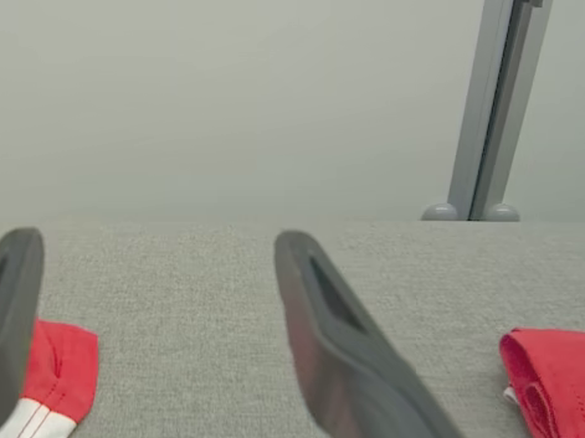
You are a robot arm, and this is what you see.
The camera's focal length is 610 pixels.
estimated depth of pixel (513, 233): 45.4 centimeters
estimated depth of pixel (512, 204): 78.6 centimeters
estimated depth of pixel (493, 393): 28.9 centimeters
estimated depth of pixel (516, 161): 76.2 centimeters
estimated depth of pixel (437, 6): 66.4 centimeters
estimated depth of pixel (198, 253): 39.9 centimeters
